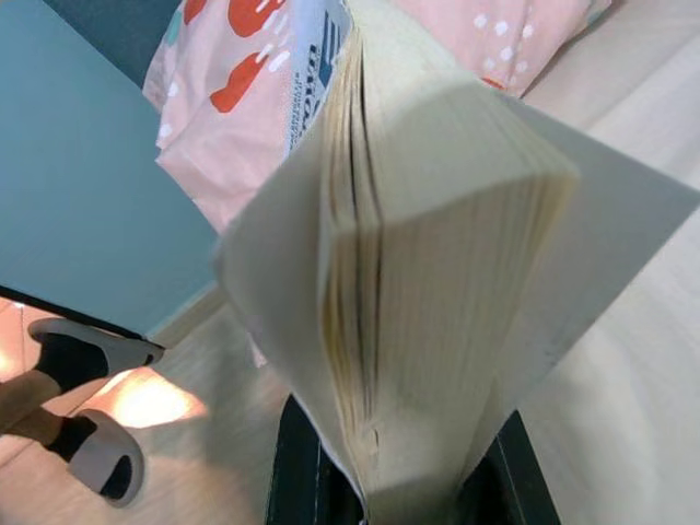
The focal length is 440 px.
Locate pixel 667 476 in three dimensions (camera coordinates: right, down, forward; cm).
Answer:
(15.0, 10.5, 21.0)

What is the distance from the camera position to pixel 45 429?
999mm

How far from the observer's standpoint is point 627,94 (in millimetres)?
319

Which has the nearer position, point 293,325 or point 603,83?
point 293,325

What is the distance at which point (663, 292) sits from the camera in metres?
0.247

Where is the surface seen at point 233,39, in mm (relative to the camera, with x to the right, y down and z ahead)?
(-90, -167, 347)

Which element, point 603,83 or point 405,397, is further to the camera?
point 603,83

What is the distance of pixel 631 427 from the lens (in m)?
0.225

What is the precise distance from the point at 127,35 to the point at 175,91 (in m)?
0.208

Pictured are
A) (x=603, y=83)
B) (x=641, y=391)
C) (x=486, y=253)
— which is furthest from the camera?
(x=603, y=83)

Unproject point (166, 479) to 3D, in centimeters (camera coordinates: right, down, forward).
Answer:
(-36.8, 45.5, 89.5)

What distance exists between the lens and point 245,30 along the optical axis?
1.126 ft

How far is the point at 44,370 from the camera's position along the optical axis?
93.4 centimetres

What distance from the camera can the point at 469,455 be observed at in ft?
0.217

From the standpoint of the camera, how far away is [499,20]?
30.4 cm

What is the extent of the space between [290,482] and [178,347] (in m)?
1.074

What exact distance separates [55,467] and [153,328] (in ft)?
1.275

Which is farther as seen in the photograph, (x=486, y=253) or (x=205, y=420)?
(x=205, y=420)

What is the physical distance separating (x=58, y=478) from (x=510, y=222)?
4.145 ft

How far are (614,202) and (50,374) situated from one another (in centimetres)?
112.6

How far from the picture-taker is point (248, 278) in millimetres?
65

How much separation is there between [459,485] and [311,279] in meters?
0.039

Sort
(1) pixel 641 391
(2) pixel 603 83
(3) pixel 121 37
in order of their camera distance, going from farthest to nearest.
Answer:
(3) pixel 121 37 > (2) pixel 603 83 > (1) pixel 641 391
